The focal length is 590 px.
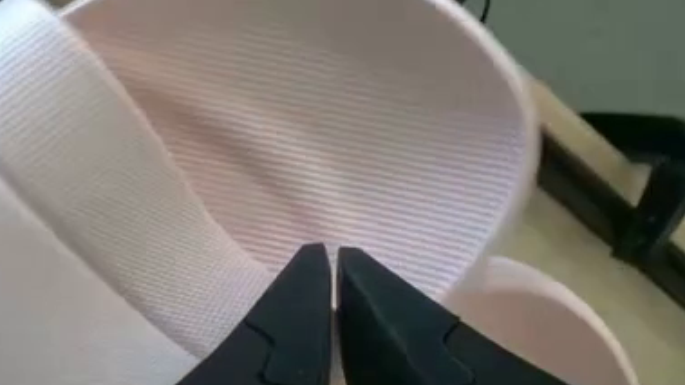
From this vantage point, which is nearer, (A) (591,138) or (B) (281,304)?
(B) (281,304)

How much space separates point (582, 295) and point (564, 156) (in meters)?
0.084

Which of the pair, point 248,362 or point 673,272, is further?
point 673,272

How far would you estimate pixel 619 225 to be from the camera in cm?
34.2

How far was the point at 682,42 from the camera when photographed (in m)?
1.339

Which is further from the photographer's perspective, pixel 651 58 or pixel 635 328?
pixel 651 58

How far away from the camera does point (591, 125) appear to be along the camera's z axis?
1.177ft

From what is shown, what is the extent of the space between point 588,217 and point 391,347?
303mm

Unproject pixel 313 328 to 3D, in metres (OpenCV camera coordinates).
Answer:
(-0.004, 0.017, 0.074)

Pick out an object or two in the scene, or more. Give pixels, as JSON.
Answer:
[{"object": "ribbed pale pink slide", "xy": [253, 158]}]

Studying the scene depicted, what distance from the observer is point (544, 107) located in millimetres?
325

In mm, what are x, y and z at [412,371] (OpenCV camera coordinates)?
(7, 19, 64)

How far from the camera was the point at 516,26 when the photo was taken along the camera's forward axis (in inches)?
49.14

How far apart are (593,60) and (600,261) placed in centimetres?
106.5

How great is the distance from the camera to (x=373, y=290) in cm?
8.6

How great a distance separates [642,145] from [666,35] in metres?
1.163

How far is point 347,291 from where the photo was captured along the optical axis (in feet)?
0.298

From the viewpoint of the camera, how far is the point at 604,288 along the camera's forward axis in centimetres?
35.7
